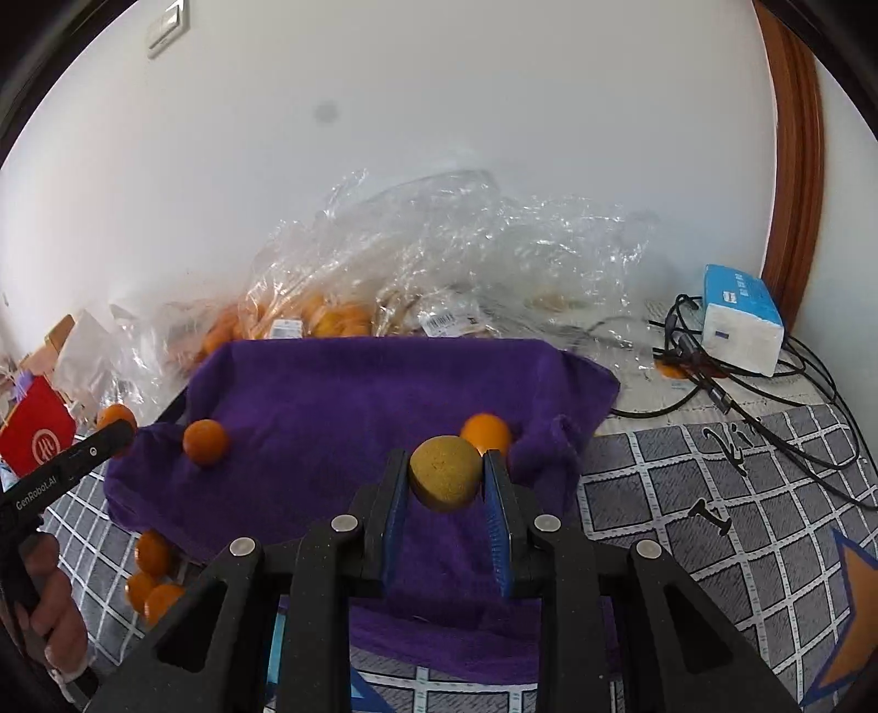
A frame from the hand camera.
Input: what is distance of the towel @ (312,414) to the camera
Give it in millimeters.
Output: 258mm.
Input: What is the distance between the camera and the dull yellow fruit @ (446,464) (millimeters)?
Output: 105mm.
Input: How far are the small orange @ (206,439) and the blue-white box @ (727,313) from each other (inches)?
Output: 17.9in.
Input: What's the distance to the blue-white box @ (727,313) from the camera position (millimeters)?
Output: 226mm.
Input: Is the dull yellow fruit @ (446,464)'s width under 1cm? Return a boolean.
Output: False
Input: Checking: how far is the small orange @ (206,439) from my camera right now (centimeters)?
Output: 20.9cm.
